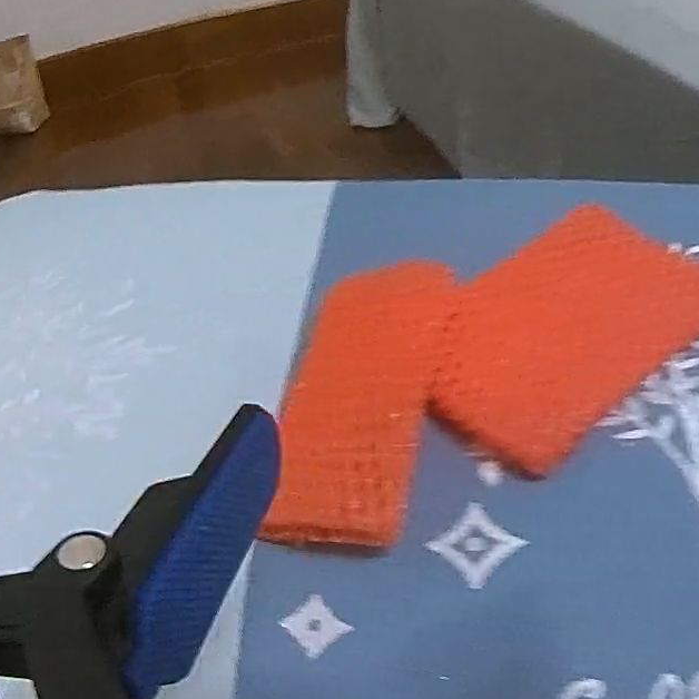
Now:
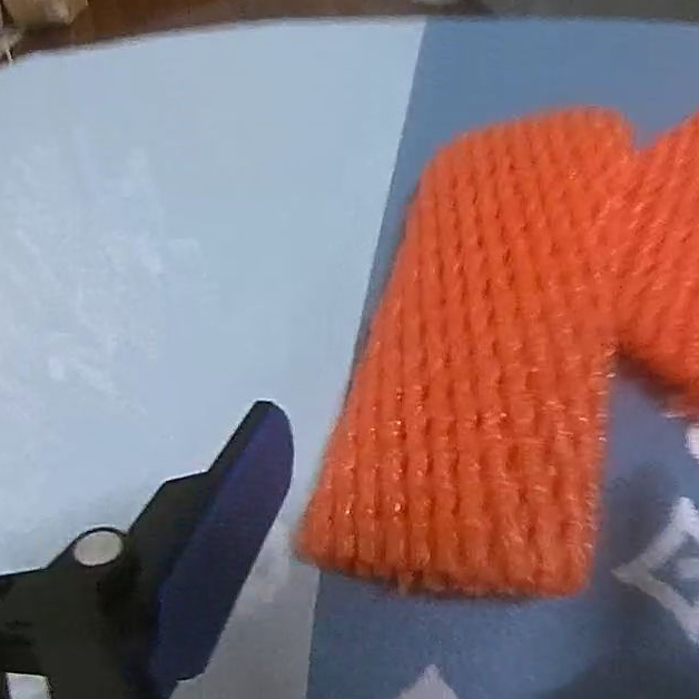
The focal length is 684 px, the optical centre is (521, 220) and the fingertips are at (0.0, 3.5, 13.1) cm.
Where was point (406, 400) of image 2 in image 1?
[301, 441]
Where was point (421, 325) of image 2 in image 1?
[311, 398]
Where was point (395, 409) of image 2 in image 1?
[296, 446]
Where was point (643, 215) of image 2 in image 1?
[459, 329]
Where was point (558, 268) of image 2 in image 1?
[396, 365]
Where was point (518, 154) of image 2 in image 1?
[377, 292]
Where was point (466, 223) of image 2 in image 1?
[341, 336]
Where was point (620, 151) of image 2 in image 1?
[446, 287]
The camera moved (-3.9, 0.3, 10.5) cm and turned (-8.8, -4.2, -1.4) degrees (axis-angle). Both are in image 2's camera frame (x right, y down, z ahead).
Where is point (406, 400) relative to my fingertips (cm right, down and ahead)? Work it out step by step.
Match in image 1: (301, 441)
Lens distortion: too large to triangulate
Estimated depth ≈ 14.1 cm
Right of the camera = (x − centre x) × depth ÷ focal length = (406 − 521) × 14.1 ÷ 684 = -2.4 cm
Down from the camera = (y − centre y) × depth ÷ focal length = (400 − 220) × 14.1 ÷ 684 = 3.7 cm
Offset = (right, down, depth) − fingertips = (-2.4, 3.7, 14.1) − (0.0, 3.5, 13.1) = (-2.4, 0.2, 1.0) cm
Between the fingers? maybe
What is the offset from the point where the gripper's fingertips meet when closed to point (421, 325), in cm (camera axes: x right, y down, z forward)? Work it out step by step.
Match in image 1: (311, 398)
Lens distortion: too large to triangulate
Estimated depth ≈ 15.6 cm
Right of the camera = (x − centre x) × depth ÷ focal length = (421 − 521) × 15.6 ÷ 684 = -2.3 cm
Down from the camera = (y − centre y) × depth ÷ focal length = (325 − 220) × 15.6 ÷ 684 = 2.4 cm
Offset = (right, down, depth) − fingertips = (-2.3, 2.4, 15.6) − (0.0, 3.5, 13.1) = (-2.3, -1.1, 2.5) cm
Between the fingers? no
